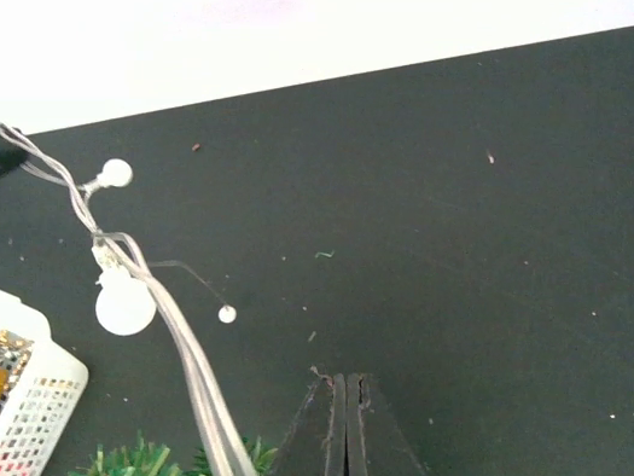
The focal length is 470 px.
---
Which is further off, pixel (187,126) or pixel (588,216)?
pixel (187,126)
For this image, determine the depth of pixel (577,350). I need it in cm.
approx. 36.4 centimetres
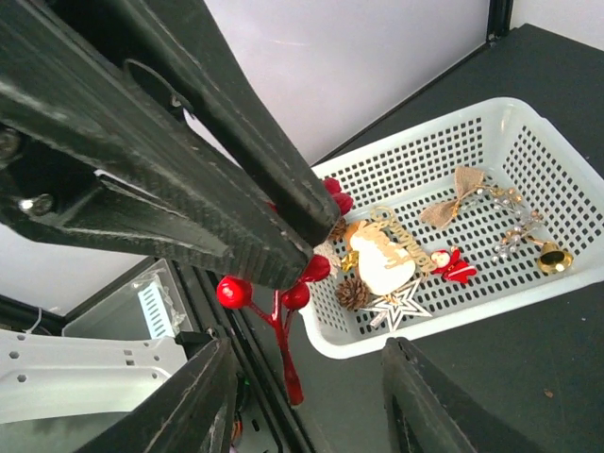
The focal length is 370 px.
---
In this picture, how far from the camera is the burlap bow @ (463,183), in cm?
approx. 52.9 centimetres
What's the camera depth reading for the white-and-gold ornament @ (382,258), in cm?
approx. 50.1 centimetres
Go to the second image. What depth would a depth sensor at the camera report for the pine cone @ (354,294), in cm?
approx. 48.6 centimetres
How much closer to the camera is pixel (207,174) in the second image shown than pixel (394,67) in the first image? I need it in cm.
48.0 centimetres
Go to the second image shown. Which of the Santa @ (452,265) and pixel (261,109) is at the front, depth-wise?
pixel (261,109)
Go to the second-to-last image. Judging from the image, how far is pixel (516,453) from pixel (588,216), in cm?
approx. 20.9 centimetres
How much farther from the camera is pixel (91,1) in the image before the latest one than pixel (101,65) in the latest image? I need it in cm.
43.2 centimetres
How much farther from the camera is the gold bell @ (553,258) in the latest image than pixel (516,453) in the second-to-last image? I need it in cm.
9.2 centimetres
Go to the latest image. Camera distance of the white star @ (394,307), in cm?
approx. 48.1 centimetres
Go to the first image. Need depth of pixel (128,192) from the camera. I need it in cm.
approx. 59.6 centimetres
